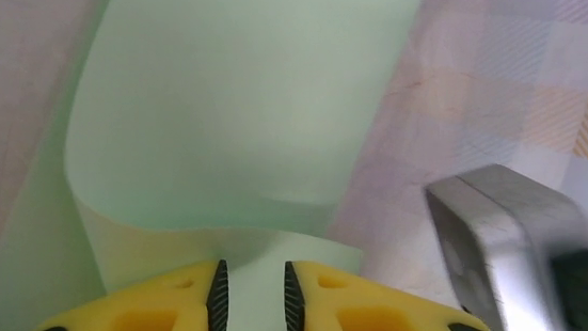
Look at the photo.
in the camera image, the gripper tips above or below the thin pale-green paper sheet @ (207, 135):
below
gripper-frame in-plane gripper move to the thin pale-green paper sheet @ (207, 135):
0.01 m left / 0.03 m up
